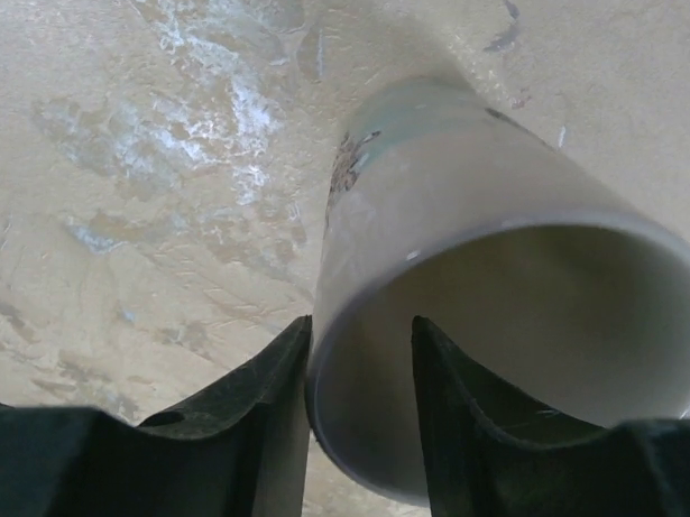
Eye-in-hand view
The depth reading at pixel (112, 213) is 231 mm.
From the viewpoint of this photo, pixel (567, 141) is 217 mm away.
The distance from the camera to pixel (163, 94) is 203 mm.
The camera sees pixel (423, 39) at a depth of 193 mm.
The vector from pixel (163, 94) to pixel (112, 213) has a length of 64 mm.
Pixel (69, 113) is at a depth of 206 mm.
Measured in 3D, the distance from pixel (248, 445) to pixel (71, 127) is 191 mm.
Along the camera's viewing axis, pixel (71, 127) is 209 mm out.
